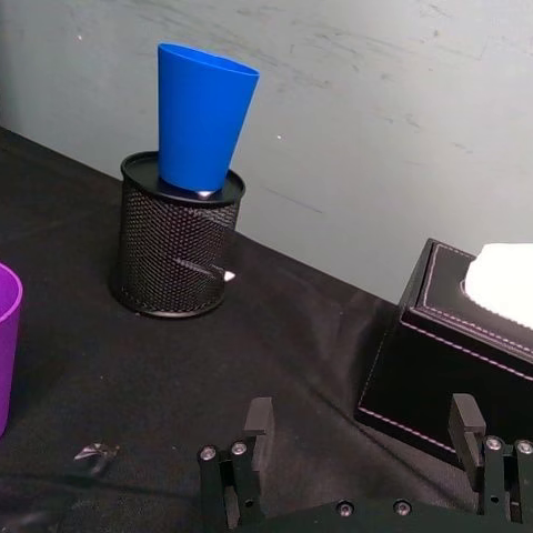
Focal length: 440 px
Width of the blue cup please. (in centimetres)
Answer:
5 centimeters.
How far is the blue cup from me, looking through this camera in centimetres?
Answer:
26 centimeters.
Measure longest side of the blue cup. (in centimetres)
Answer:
9 centimeters.
